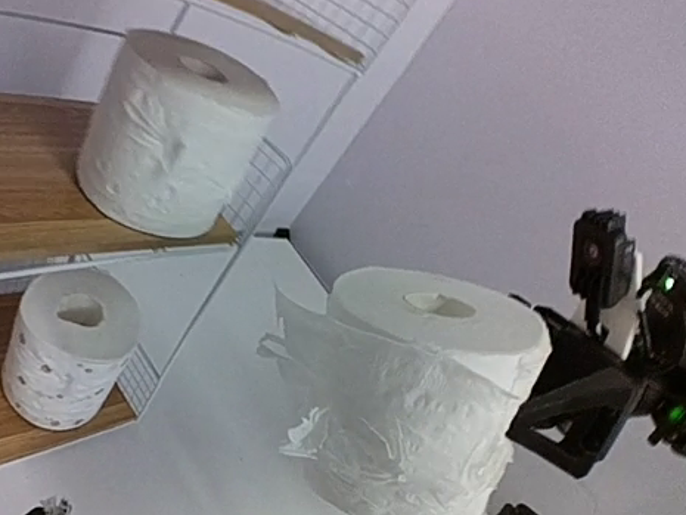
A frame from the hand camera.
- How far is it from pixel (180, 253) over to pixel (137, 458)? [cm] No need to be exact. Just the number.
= 25
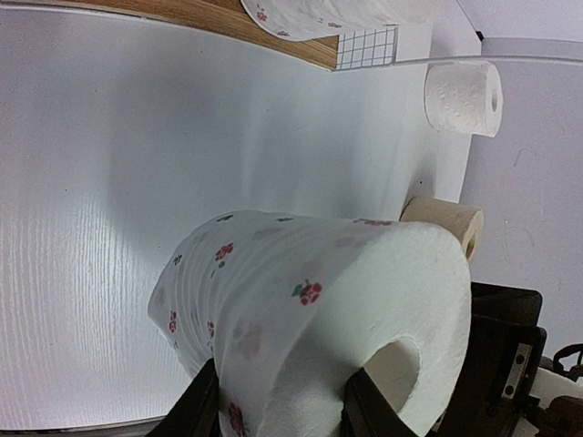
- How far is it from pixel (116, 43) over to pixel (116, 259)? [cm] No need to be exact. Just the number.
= 16
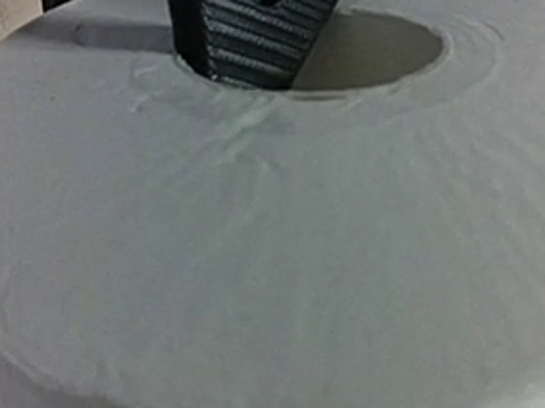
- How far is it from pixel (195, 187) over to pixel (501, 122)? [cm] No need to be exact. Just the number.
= 3
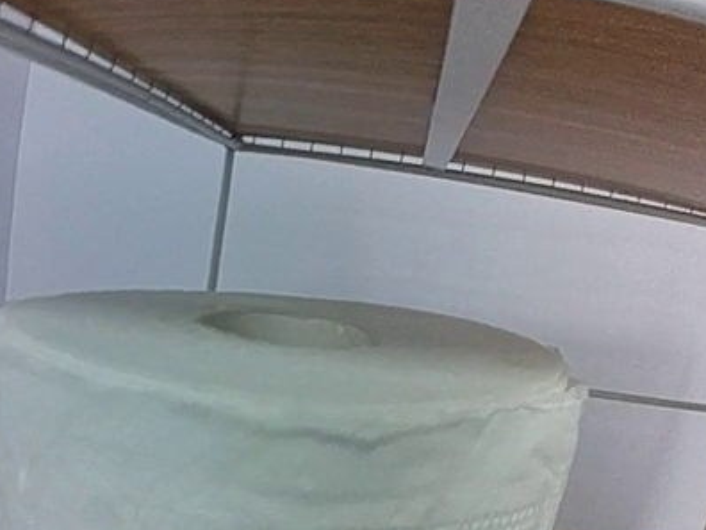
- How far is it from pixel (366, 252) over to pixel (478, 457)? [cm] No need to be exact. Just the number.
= 39
